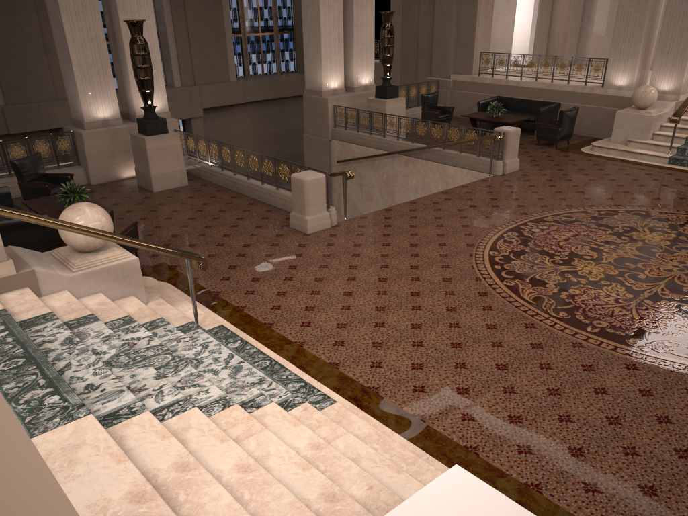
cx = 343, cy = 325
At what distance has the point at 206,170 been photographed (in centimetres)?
1136

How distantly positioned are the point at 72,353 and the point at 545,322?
4558 millimetres

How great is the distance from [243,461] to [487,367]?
2.87 meters

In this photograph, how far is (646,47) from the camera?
1321 cm

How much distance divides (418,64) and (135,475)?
1770cm

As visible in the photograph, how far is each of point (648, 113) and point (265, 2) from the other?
13.9 meters

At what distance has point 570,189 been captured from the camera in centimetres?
1054

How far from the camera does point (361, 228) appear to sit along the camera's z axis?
8.93 metres

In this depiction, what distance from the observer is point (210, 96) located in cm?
1926

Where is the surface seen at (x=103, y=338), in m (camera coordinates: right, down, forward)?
(-1.90, 0.10, 4.68)

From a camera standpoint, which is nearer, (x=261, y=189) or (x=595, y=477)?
(x=595, y=477)

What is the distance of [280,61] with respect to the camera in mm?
21595

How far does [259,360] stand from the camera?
539cm

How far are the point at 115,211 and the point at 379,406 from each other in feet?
22.5

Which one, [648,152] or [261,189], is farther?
[648,152]

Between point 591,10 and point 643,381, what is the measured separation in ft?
59.6

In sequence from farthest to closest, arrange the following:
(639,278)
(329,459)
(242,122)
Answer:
(242,122), (639,278), (329,459)

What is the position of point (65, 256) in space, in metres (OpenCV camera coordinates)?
(-2.72, -0.67, 5.79)

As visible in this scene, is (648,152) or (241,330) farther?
(648,152)

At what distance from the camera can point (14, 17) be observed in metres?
15.3

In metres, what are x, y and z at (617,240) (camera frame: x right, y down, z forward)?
(3.84, -1.21, 8.32)

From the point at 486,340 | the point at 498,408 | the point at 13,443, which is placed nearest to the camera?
the point at 13,443

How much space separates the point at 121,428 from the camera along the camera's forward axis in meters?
3.48
